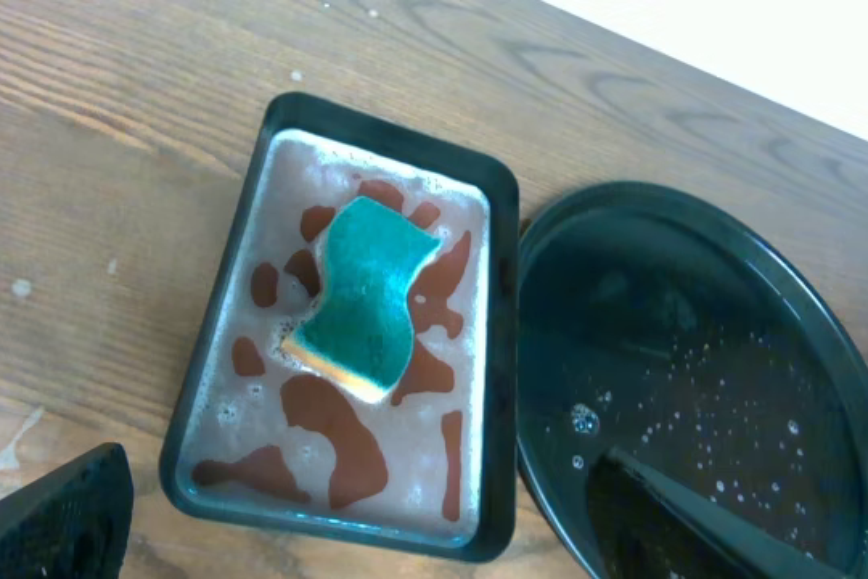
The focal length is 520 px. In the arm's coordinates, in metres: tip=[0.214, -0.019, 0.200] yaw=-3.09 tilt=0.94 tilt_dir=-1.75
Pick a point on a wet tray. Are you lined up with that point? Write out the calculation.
Wet tray: at (341, 435)
Going straight down, the gripper lands at: (240, 517)
Error right in the picture ≈ 0.052 m
Error up in the picture ≈ 0.044 m
Picture right, in the arm's axes = (cos(yaw), sin(yaw)) = (cos(-3.09), sin(-3.09)) = (-0.999, -0.052)
Picture up, in the arm's axes = (-sin(yaw), cos(yaw)) = (0.052, -0.999)
Move = error right × picture right + error up × picture up = 0.052 × (-0.999, -0.052) + 0.044 × (0.052, -0.999) = (-0.050, -0.047) m
Goal = tip + move = (0.214, -0.019) + (-0.050, -0.047) = (0.164, -0.066) m
Length of the move = √((-0.050)² + (-0.047)²) = 0.069 m
Lined up (within 0.02 m)? 0.069 ≥ 0.02, so no
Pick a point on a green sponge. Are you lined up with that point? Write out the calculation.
Green sponge: at (351, 343)
Going straight down, the gripper lands at: (240, 517)
Error right in the picture ≈ 0.050 m
Error up in the picture ≈ 0.092 m
Picture right, in the arm's axes = (cos(yaw), sin(yaw)) = (cos(-3.09), sin(-3.09)) = (-0.999, -0.052)
Picture up, in the arm's axes = (-sin(yaw), cos(yaw)) = (0.052, -0.999)
Move = error right × picture right + error up × picture up = 0.050 × (-0.999, -0.052) + 0.092 × (0.052, -0.999) = (-0.045, -0.095) m
Goal = tip + move = (0.214, -0.019) + (-0.045, -0.095) = (0.169, -0.114) m
Length of the move = √((-0.045)² + (-0.095)²) = 0.105 m
Lined up (within 0.02 m)? 0.105 ≥ 0.02, so no
